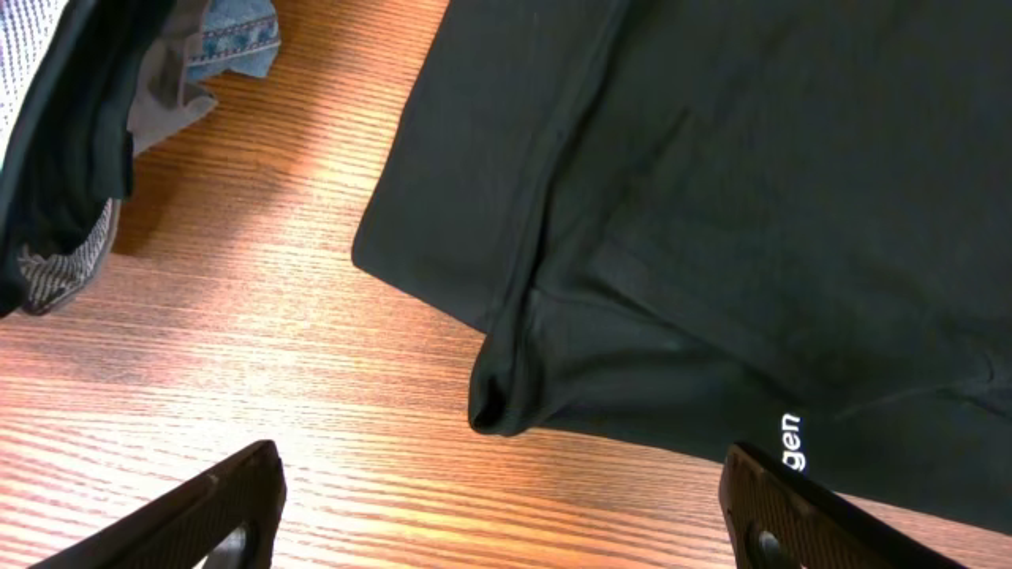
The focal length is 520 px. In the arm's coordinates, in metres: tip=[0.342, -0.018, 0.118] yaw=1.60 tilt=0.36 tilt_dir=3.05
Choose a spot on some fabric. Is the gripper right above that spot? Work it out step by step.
Fabric: pixel (690, 198)
Spot straight below the gripper: (491, 336)
Gap right in the image: about 0.085 m
Gap up in the image: about 0.060 m
Image right, in the arm's axes = (cos(yaw), sin(yaw)) = (cos(1.60), sin(1.60)) = (-0.029, 1.000)
Image up, in the arm's axes = (-sin(yaw), cos(yaw)) = (-1.000, -0.029)
Move = gap right * image right + gap up * image up = 0.085 * (-0.029, 1.000) + 0.060 * (-1.000, -0.029) = (-0.062, 0.083) m
Goal = tip + move = (0.342, -0.018) + (-0.062, 0.083) = (0.280, 0.065) m
Length of the move = sqrt((-0.062)^2 + 0.083^2) = 0.104 m
Lined up (within 0.02 m)? 0.104 >= 0.02, so no
